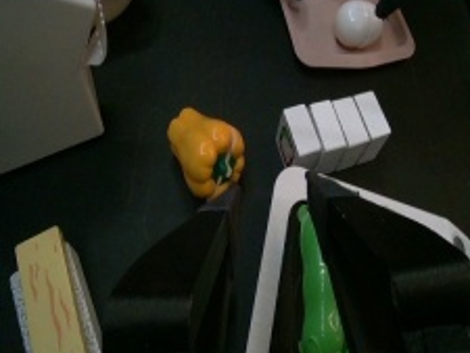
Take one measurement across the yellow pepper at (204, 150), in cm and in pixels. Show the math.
True size ≈ 5.0 cm
Edge pixels: (179, 162), (240, 135)
Size in pixels = √((240 - 179)² + (162 - 135)²) = 67 px
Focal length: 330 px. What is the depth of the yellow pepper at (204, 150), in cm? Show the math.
Depth = focal length · true size / size in pixels = 330 · 5.0 / 67 = 24.6 cm
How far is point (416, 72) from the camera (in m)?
0.388
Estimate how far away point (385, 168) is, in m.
0.325
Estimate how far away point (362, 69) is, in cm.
37.4
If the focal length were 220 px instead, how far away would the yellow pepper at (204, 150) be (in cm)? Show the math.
Depth = focal length · true size / size in pixels = 220 · 5.0 / 67 = 16.4 cm
